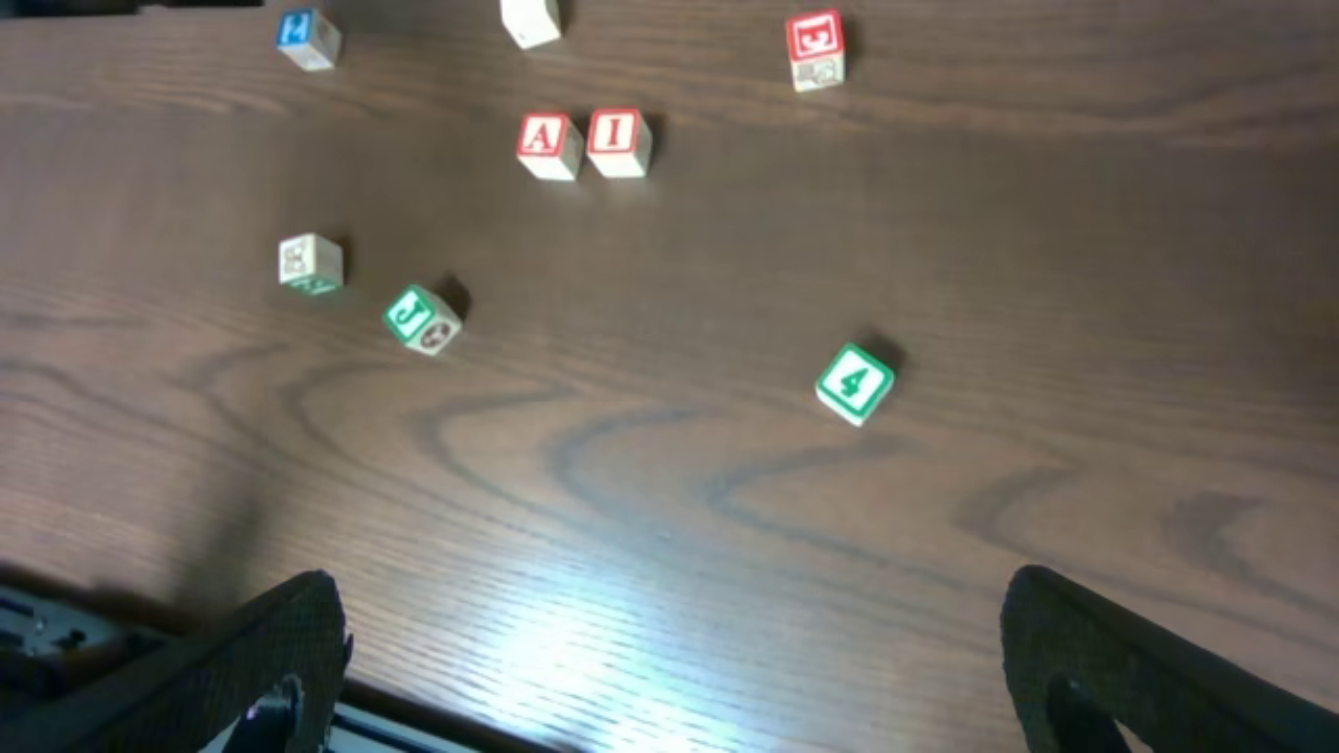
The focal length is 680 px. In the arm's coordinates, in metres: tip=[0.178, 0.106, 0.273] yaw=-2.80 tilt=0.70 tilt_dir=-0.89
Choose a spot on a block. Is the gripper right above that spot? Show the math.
Block: pixel (858, 379)
Spot straight below the gripper: (807, 554)
Gap right in the image ≈ 0.031 m
Gap up in the image ≈ 0.088 m
Image right, in the arm's axes = (cos(yaw), sin(yaw)) = (cos(-2.80), sin(-2.80)) = (-0.942, -0.335)
Image up, in the arm's axes = (-sin(yaw), cos(yaw)) = (0.335, -0.942)
Move = gap right * image right + gap up * image up = 0.031 * (-0.942, -0.335) + 0.088 * (0.335, -0.942) = (0.000, -0.093) m
Target = tip + move = (0.178, 0.106) + (0.000, -0.093) = (0.178, 0.013) m
Distance to move = sqrt(0.000^2 + (-0.093)^2) = 0.093 m
Lined up (within 0.02 m)? 0.093 >= 0.02, so no
